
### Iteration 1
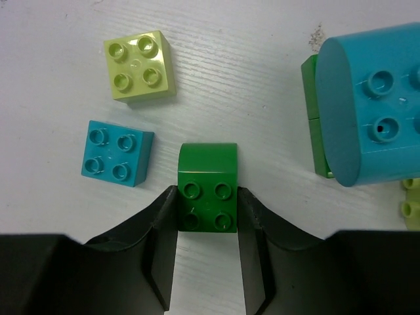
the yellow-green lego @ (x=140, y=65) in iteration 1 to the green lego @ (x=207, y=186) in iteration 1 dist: 0.072 meters

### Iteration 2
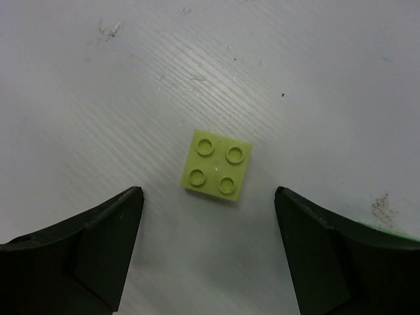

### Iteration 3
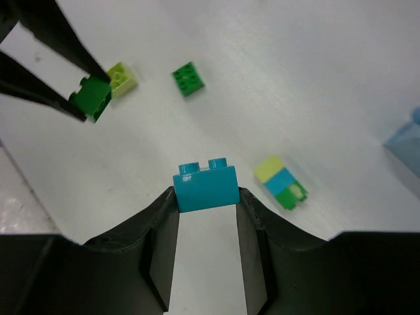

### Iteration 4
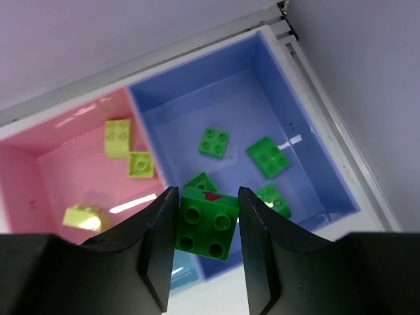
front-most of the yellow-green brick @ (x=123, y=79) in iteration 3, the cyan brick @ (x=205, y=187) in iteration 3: the cyan brick
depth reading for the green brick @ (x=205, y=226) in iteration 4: 0.131 meters
